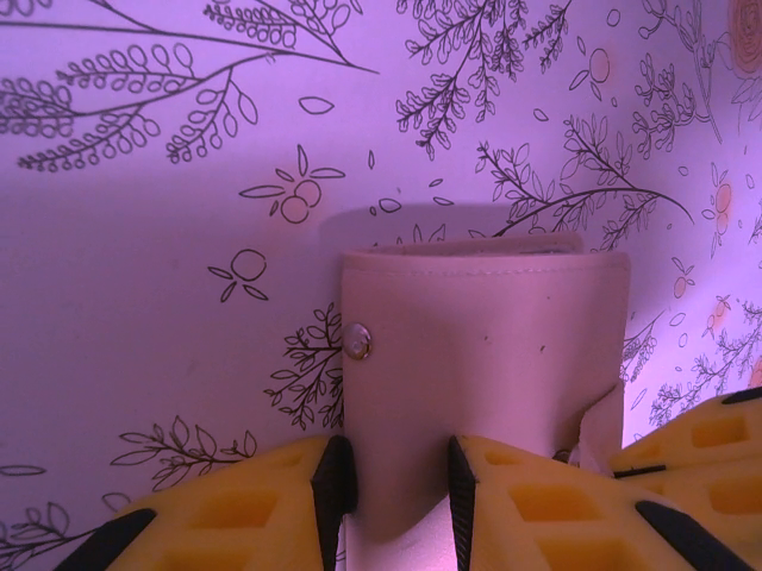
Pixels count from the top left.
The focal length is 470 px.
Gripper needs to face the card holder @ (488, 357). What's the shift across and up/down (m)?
0.019 meters to the right, 0.019 meters up
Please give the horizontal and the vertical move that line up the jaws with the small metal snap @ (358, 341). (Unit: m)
0.007 meters to the left, 0.026 meters up
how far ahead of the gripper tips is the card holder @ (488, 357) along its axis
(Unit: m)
0.007 meters
